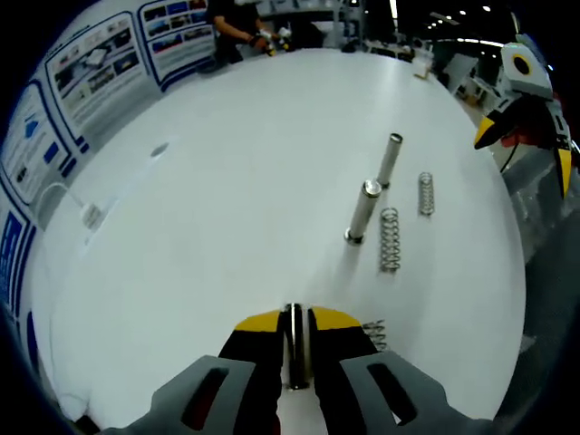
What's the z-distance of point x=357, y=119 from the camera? 26 centimeters
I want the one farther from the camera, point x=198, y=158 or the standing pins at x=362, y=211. point x=198, y=158
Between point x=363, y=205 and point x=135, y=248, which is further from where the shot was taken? point x=135, y=248
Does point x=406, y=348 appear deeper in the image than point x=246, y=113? no
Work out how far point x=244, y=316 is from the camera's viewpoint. 12 centimeters
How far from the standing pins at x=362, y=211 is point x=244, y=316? 11 centimeters
